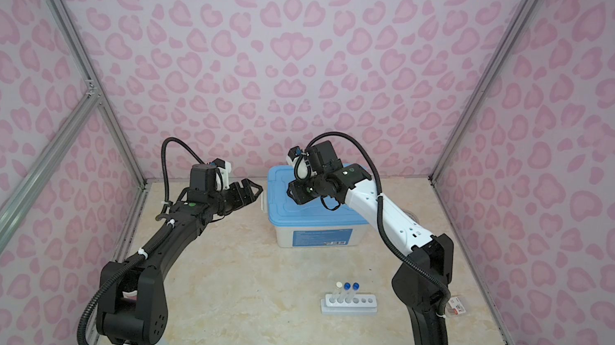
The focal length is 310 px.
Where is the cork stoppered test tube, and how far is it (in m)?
(339, 285), 0.769 m
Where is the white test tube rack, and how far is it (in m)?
(361, 304), 0.858 m
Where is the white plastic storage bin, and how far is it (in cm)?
(342, 235), 95.6 cm
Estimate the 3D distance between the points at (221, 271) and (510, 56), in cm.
104.7
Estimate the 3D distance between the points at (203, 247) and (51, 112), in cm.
56.2
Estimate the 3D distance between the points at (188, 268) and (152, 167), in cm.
47.4
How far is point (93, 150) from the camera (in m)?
0.96
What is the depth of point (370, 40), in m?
0.88
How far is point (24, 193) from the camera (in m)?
0.66
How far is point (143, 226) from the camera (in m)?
1.10
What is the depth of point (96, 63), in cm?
90.9
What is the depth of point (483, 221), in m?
1.01
